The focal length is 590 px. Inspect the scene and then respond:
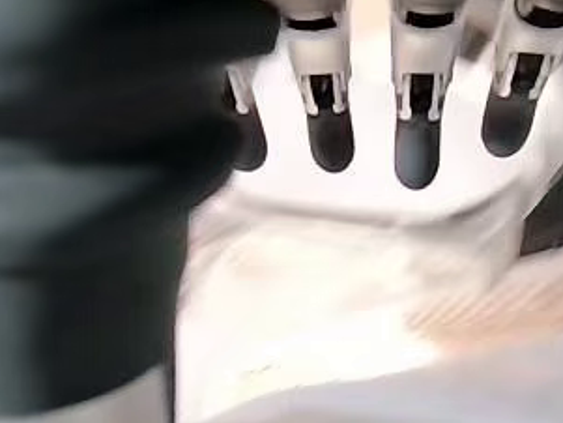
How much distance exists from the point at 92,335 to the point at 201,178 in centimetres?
2.2

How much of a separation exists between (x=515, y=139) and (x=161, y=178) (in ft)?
0.424

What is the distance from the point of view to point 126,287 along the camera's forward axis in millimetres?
72

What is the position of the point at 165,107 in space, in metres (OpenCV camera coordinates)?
(-0.012, -0.010, 0.066)

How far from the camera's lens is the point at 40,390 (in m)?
0.070

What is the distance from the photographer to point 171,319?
8.0cm

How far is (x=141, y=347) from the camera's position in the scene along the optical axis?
0.076m

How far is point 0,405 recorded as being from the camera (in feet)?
0.233

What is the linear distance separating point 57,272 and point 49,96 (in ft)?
0.060

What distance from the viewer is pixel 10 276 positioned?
0.212 ft

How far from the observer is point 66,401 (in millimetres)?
71

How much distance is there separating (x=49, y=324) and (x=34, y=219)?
13 millimetres

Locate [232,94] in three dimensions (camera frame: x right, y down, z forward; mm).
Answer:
(-12, -31, 169)

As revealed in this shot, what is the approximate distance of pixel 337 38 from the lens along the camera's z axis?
16.4 cm

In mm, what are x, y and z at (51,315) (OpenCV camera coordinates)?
(-25, 12, 68)

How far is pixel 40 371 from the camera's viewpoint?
0.069 m
